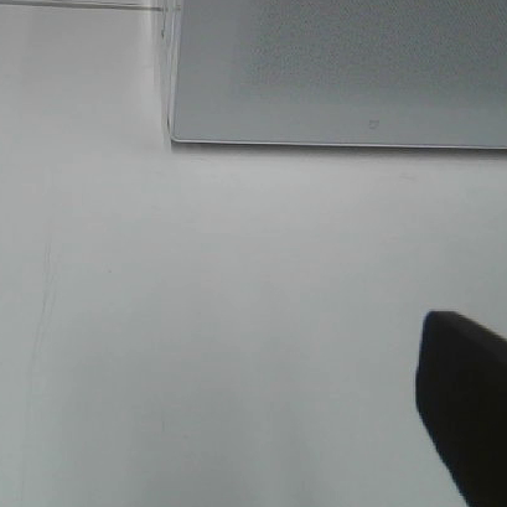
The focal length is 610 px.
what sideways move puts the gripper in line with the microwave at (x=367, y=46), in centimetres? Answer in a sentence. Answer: In the left-right direction, the microwave at (x=367, y=46) is displaced from the claw by 15.4 centimetres to the right.
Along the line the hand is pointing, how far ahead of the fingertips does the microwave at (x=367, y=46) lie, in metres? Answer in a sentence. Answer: For the fingertips to be even with the microwave at (x=367, y=46), the arm must advance 0.394 metres.
